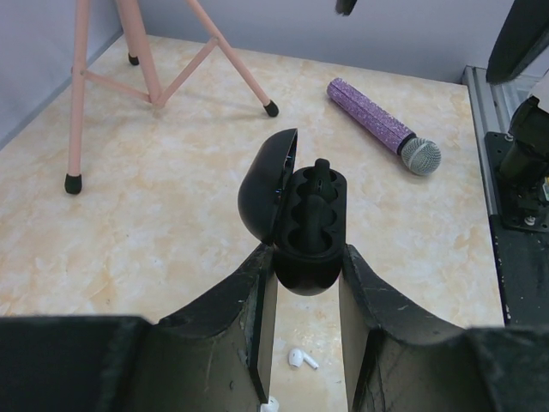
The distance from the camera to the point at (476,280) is 430 millimeters.
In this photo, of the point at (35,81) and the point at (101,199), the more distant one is the point at (35,81).
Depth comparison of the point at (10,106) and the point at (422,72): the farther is the point at (422,72).
